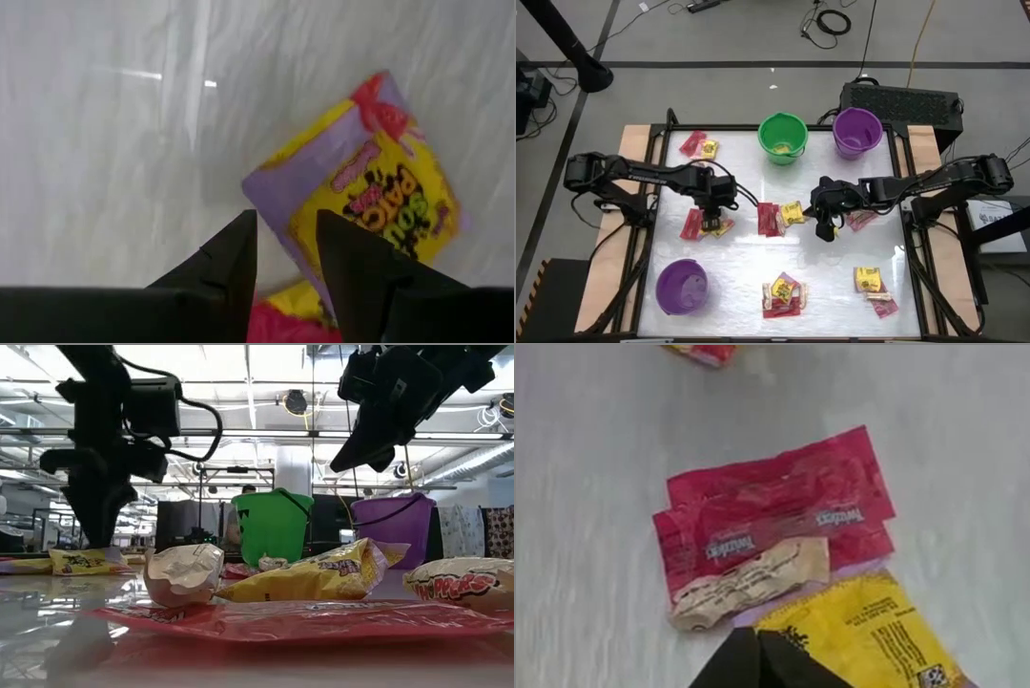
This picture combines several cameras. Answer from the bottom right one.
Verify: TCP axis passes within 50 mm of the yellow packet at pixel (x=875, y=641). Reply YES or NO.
NO
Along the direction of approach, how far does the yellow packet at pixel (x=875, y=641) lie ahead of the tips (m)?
0.100 m
